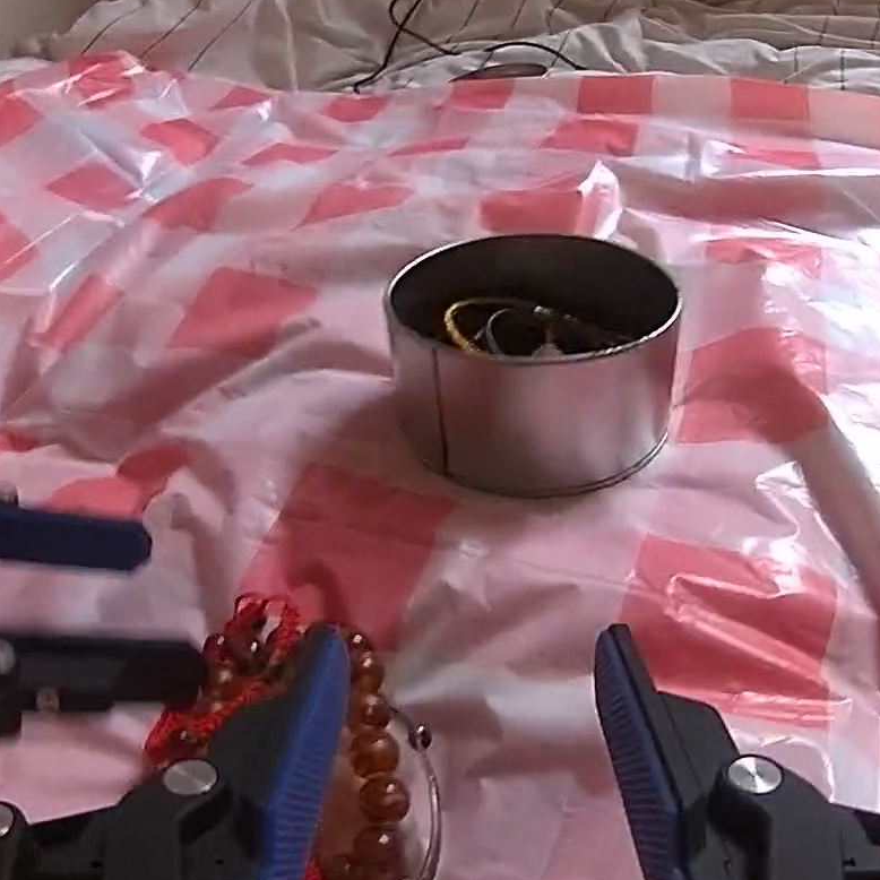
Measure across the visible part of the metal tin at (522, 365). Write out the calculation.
True size ≈ 8.9 cm
Edge pixels: (394, 365), (675, 365)
Size in the image = 675 − 394 = 281 px
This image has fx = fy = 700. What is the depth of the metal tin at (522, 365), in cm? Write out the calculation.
Distance from the camera = focal length × true size ÷ size in the image = 700 × 8.9 ÷ 281 = 22.2 cm
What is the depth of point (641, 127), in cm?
39.2
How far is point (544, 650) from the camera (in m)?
0.17
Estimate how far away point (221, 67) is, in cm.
59.3
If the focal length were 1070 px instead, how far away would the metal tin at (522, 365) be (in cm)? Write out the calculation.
Distance from the camera = focal length × true size ÷ size in the image = 1070 × 8.9 ÷ 281 = 33.9 cm
